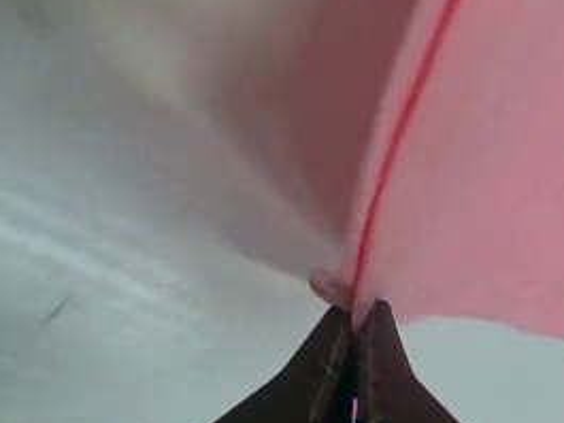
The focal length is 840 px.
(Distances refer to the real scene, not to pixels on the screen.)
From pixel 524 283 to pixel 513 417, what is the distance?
87 mm

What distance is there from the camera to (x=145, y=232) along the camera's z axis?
18.3 cm

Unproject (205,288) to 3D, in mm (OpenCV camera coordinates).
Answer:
(-18, 18, 201)

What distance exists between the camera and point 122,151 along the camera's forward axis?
0.557ft

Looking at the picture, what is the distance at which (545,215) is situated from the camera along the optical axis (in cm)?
24.2

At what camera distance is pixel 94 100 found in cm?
16.1

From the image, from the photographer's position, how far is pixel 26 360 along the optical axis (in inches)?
7.37

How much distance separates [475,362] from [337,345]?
6.76 inches

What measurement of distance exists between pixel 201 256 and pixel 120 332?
2.5cm

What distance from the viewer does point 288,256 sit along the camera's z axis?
0.684 feet

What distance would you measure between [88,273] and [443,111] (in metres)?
0.087

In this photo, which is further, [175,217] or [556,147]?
[556,147]

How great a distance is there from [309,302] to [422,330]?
0.152ft

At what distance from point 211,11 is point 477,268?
11.9 cm

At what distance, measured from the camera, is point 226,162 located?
18.3cm

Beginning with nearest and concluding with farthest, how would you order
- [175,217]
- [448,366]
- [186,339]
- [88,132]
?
1. [88,132]
2. [175,217]
3. [186,339]
4. [448,366]

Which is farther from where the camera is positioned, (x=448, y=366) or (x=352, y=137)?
(x=448, y=366)

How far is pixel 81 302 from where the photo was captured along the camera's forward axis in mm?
186

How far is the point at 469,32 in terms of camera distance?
0.604 ft

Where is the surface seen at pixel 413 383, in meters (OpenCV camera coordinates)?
(0.017, 0.022, 0.103)

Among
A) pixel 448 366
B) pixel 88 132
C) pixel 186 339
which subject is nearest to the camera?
pixel 88 132

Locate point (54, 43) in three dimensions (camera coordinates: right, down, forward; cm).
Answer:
(-3.9, -2.9, 15.1)
